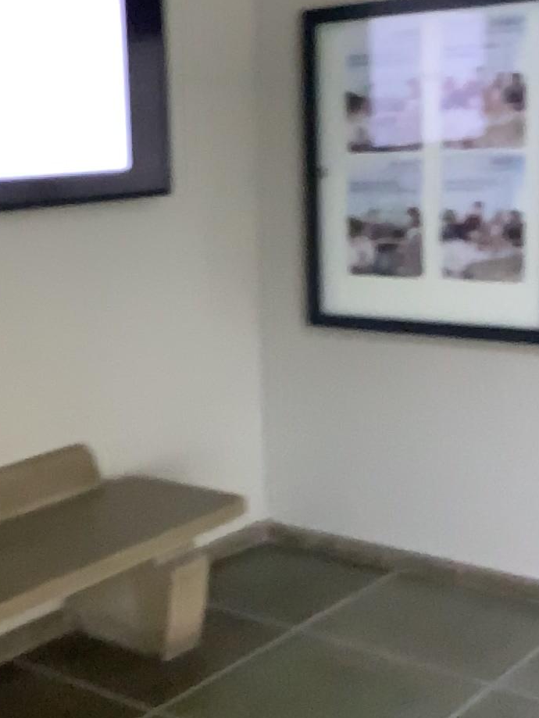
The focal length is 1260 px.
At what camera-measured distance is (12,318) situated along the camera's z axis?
384cm

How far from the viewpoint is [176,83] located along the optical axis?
4327 mm

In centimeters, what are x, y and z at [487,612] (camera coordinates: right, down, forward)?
(70, 82, 419)

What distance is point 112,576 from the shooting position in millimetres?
3734

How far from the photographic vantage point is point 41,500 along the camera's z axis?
12.7 ft

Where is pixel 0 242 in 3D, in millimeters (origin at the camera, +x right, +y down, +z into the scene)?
(-815, -353, 3772)

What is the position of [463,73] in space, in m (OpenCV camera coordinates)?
(0.63, -0.94, 4.16)

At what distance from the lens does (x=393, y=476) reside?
15.1 feet

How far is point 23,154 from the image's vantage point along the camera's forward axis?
371cm

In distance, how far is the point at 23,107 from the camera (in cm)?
369

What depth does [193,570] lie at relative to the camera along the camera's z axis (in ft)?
12.6

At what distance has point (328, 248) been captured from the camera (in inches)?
178
